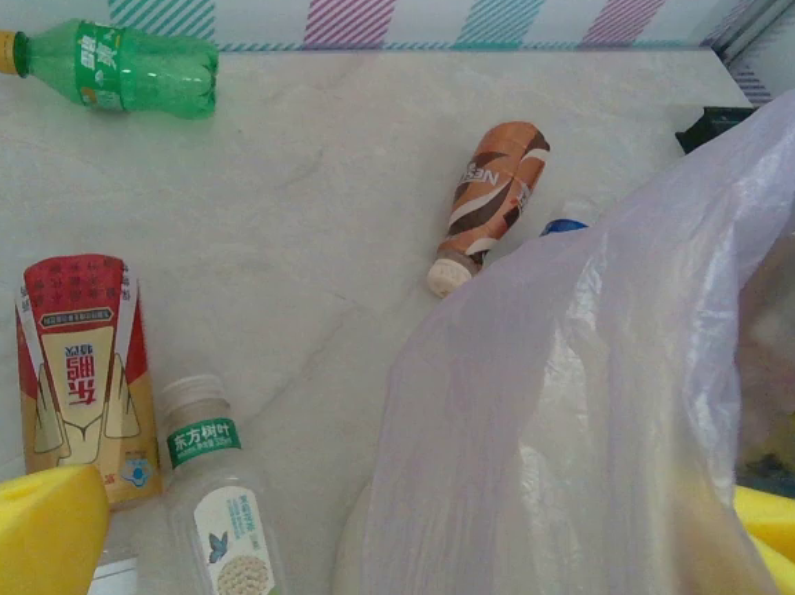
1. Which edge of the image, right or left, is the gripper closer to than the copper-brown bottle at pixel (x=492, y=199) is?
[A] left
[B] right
A
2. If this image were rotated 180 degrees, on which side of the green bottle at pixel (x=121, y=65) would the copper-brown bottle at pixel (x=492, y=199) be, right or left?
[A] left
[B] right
A
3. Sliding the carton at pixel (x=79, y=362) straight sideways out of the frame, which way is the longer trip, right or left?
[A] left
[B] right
B
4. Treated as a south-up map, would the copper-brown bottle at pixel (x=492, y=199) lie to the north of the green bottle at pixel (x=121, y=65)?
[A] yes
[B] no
A
